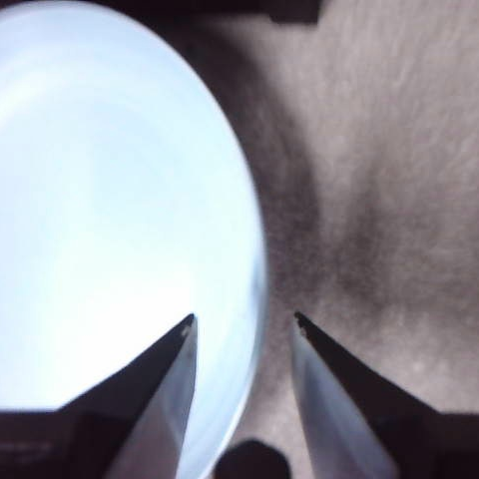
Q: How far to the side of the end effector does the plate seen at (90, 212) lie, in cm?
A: 6.7 centimeters left
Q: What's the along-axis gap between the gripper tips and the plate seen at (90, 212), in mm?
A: 71 millimeters
